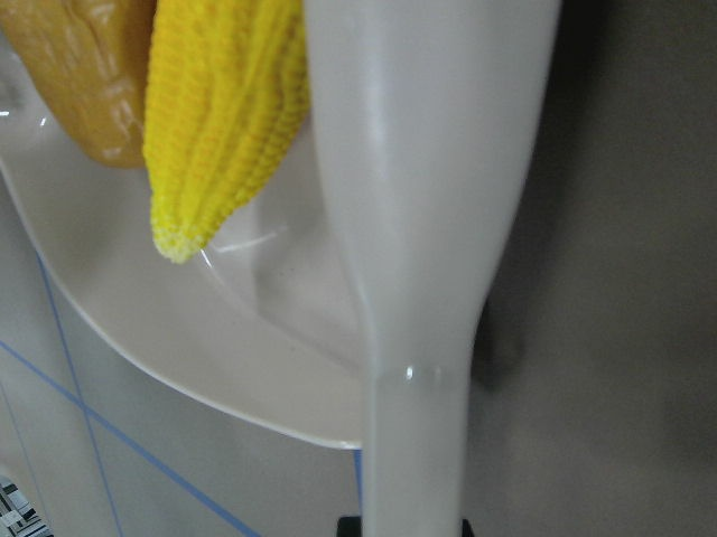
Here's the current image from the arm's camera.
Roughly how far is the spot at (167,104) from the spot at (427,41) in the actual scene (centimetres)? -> It comes to 8.5 centimetres.
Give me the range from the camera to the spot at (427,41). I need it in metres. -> About 0.084 metres from the camera.
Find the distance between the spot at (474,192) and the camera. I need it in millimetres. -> Looks like 93 millimetres.
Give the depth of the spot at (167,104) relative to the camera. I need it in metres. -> It's about 0.140 metres away.
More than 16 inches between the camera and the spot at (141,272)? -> no
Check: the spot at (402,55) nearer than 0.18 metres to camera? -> yes
